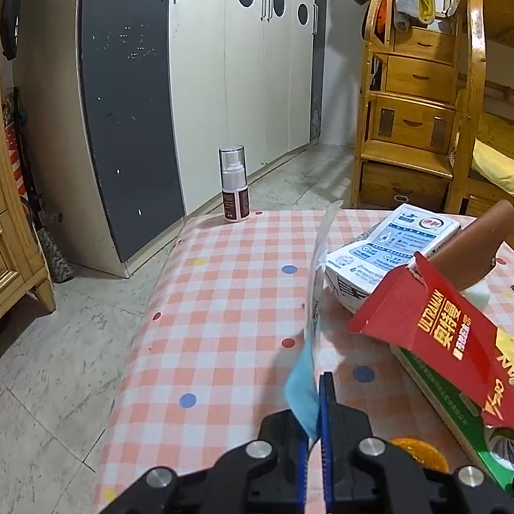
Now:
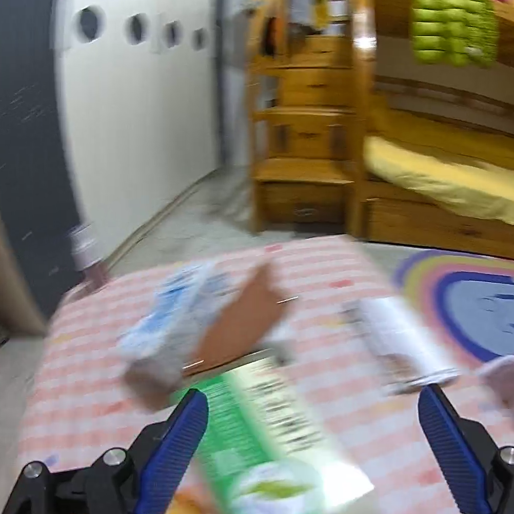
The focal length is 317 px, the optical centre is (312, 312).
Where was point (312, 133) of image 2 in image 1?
[415, 122]
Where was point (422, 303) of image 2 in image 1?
hidden
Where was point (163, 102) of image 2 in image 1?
[265, 69]
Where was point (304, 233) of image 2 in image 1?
hidden
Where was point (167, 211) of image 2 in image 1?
[257, 176]
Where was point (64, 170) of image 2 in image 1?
[164, 114]
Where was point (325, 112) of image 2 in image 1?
[430, 103]
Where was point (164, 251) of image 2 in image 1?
hidden
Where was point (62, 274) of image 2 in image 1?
[147, 217]
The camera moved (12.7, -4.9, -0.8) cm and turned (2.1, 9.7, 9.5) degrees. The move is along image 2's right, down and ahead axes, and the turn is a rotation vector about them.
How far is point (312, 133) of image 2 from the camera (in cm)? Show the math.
In image 1: (415, 122)
Lens distortion: too large to triangulate
Depth by eye ≈ 140.9 cm
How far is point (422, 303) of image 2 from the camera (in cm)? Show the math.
In image 1: hidden, so can't triangulate
Depth by eye ≈ 105.5 cm
